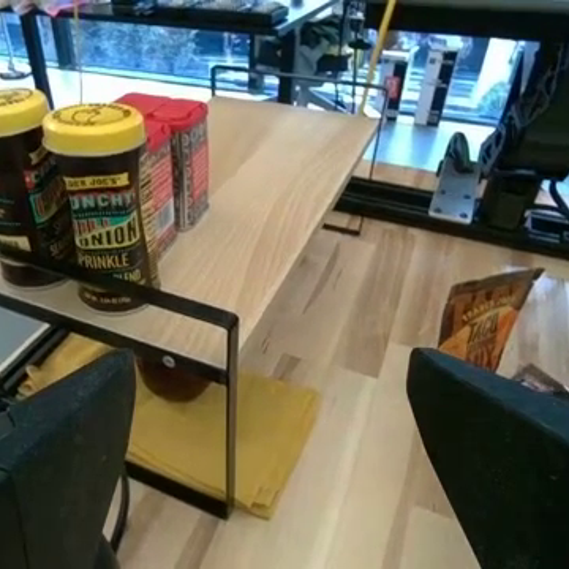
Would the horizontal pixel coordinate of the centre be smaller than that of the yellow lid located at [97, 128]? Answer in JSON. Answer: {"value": "no"}
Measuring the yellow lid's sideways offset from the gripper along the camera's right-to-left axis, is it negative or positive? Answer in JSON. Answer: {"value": "positive"}
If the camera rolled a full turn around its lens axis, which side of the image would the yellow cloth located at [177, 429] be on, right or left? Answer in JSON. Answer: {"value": "left"}
